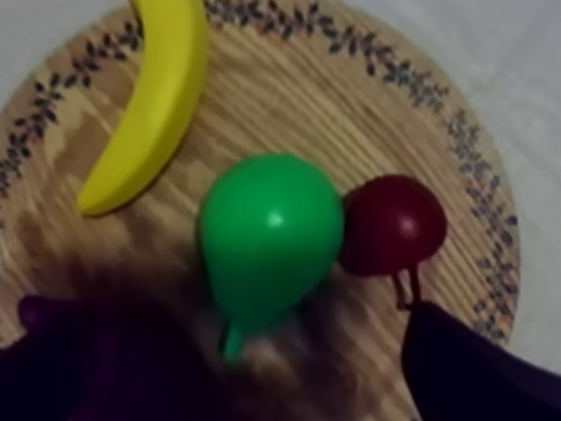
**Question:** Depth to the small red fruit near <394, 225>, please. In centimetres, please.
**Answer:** 21.8

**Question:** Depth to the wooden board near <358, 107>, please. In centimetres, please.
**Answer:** 27.3

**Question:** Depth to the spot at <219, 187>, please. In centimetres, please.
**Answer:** 21.4

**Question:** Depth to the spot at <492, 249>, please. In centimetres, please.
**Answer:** 25.9

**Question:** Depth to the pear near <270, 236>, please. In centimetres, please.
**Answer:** 20.3

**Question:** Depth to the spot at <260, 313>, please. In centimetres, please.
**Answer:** 21.5

